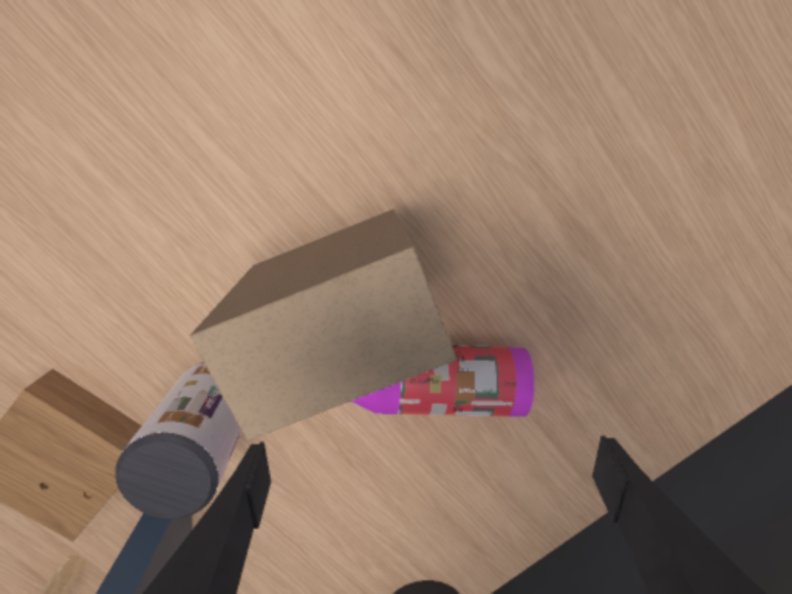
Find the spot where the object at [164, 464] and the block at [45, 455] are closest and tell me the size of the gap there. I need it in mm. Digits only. 35
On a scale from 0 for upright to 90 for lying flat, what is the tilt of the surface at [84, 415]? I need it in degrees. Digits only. 0
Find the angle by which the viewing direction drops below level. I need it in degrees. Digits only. 73
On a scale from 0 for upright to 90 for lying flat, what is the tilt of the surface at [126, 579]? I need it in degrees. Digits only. 0
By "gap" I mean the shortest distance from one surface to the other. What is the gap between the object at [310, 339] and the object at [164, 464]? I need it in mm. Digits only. 51
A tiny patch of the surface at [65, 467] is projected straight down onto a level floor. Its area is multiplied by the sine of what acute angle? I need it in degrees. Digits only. 90
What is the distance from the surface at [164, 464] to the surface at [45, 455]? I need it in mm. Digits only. 159
